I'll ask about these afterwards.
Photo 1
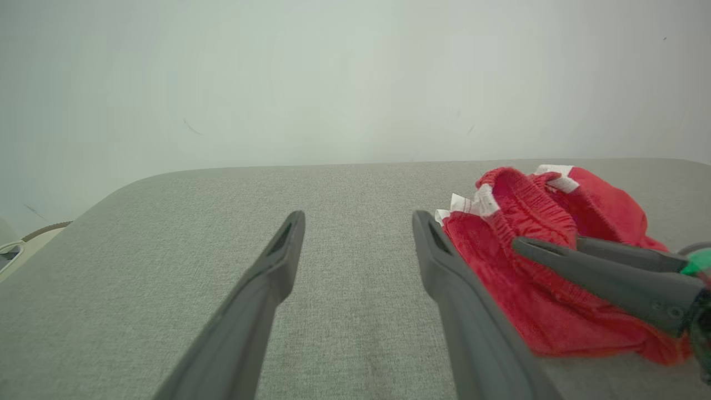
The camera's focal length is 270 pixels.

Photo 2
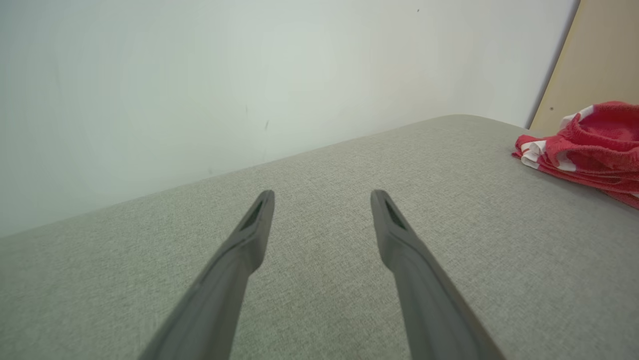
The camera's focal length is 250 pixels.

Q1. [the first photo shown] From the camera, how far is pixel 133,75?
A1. About 48.4 centimeters

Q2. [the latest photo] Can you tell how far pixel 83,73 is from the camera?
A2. About 31.2 centimeters

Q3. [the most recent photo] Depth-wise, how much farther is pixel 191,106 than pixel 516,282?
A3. About 22.8 centimeters

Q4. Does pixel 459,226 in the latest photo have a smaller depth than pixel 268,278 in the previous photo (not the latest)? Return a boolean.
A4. False

